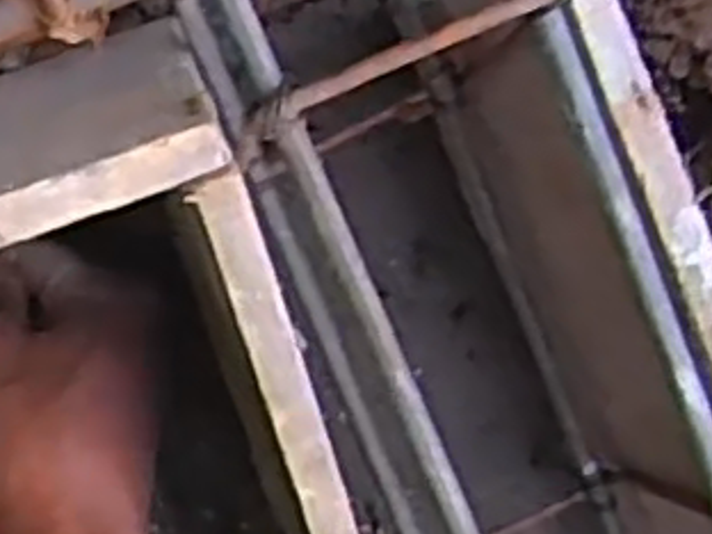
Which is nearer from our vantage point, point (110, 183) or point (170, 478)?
point (110, 183)

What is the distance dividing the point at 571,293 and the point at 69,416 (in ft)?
0.565

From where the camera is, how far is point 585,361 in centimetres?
48.9

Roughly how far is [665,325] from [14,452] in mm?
188

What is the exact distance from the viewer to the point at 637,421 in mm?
478

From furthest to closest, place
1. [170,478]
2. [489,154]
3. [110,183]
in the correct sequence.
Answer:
[170,478], [489,154], [110,183]

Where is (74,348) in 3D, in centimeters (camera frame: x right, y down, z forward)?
(-8.8, 2.5, 44.4)

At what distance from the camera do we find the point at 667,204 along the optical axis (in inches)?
14.95

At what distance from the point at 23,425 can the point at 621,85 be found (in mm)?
197

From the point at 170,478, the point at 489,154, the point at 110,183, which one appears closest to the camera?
the point at 110,183

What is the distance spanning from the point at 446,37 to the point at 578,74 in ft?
0.124

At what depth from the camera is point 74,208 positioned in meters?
0.357

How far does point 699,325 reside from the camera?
0.384m

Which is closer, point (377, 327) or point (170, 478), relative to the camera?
point (377, 327)

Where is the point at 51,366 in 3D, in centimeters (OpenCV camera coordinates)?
(-9.2, 3.0, 43.1)

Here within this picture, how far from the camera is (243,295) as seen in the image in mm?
368

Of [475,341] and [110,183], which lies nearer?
[110,183]

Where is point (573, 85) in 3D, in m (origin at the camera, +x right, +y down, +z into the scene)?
(0.056, -0.046, 0.359)

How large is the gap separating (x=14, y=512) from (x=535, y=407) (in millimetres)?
201

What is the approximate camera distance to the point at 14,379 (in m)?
0.423

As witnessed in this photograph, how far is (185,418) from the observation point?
1.886 ft

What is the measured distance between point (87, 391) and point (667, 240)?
17.8 centimetres

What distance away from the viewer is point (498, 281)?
1.687 ft
